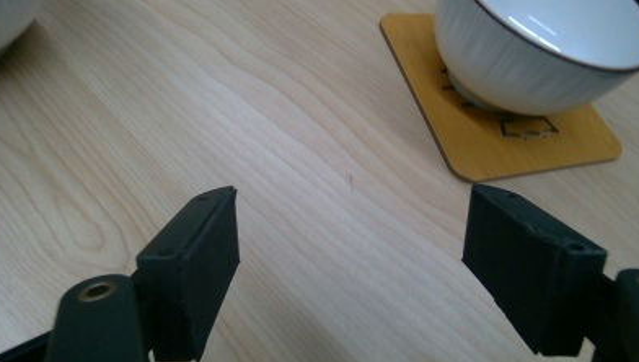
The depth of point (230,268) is 9.4 centimetres.
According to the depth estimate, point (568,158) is 22.1 centimetres from the camera.
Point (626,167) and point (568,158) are 5.0 centimetres apart.
